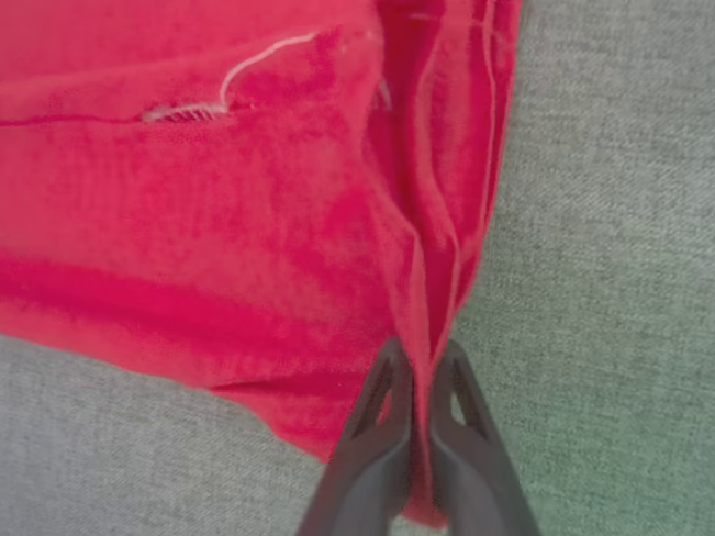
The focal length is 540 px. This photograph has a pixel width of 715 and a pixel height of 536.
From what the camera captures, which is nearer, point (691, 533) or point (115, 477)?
point (691, 533)

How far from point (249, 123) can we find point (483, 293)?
6.4 centimetres

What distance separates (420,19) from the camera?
0.360 ft

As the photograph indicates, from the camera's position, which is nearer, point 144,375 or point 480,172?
point 480,172

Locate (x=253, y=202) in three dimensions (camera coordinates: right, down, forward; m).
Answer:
(-0.023, -0.014, 0.123)

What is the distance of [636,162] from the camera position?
10.3 centimetres

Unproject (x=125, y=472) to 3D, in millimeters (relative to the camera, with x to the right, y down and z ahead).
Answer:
(-60, 53, 148)

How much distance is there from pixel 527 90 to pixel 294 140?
0.166 ft

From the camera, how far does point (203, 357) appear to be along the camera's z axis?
12.8cm

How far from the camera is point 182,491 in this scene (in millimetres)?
142

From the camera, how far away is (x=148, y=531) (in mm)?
147

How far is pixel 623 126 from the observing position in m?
0.104

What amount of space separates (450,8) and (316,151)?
0.132ft

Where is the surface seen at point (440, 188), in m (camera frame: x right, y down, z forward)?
(0.017, -0.016, 0.107)

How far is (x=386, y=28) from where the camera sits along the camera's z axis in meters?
0.112

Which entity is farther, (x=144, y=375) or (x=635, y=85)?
(x=144, y=375)

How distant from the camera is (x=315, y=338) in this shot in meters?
0.122

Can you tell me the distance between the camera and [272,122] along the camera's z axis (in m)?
0.121

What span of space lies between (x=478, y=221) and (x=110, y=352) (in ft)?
0.304

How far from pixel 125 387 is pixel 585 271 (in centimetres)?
11.6

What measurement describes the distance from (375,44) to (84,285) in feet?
0.302
